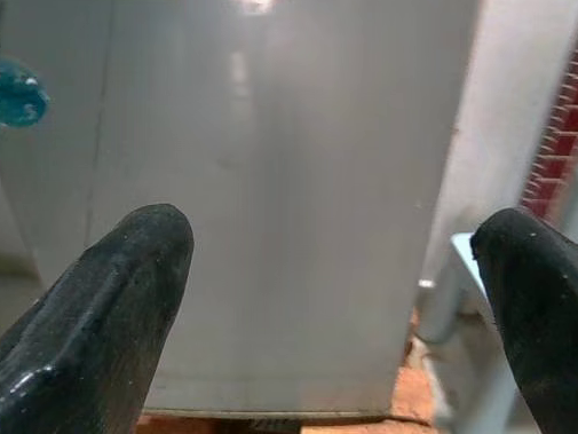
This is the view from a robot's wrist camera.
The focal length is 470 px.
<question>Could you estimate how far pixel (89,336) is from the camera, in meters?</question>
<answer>Estimated at 0.061 m.</answer>
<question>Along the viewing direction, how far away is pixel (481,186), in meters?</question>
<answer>It's 0.841 m away.</answer>
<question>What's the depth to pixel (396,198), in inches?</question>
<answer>I'd estimate 17.7 in.</answer>
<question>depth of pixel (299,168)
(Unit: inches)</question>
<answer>Close to 16.9 in.</answer>
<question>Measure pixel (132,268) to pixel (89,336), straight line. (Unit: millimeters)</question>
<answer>It comes to 13 mm.</answer>
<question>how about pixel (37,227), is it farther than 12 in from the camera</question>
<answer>yes</answer>
